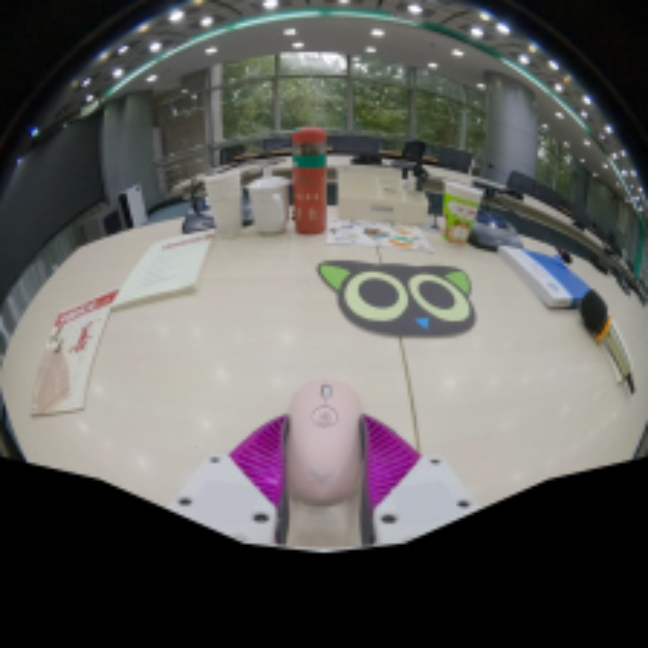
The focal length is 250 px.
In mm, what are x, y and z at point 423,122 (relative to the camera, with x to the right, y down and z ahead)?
(2042, -4116, 3617)

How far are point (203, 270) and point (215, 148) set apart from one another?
5.004 meters

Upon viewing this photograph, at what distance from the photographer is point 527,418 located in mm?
187

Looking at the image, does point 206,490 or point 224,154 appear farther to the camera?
point 224,154

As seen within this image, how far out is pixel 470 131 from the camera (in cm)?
347.8

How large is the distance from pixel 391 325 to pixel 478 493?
0.211 meters

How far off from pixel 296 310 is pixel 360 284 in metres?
0.101

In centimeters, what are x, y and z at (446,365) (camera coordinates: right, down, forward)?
(13.2, 4.6, 24.8)

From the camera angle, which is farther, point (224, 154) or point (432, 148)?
point (432, 148)

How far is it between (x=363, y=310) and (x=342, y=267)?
0.107 meters

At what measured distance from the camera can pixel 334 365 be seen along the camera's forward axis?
0.252m

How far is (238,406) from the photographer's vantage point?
21.4 cm

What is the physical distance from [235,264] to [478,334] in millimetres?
389

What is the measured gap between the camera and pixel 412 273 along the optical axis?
380 mm

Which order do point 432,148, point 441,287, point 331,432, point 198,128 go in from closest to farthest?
point 331,432, point 441,287, point 198,128, point 432,148

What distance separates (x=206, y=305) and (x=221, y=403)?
0.164 metres

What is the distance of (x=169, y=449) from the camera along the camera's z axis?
0.568 feet

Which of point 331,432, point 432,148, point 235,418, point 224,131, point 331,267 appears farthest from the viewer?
point 432,148

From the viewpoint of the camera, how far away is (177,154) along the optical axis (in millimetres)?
3600

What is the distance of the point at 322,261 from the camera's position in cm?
40.0

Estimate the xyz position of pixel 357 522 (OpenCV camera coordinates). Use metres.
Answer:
(0.024, 0.144, 0.139)

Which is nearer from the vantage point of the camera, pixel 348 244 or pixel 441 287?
pixel 441 287

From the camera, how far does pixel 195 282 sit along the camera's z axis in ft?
1.150
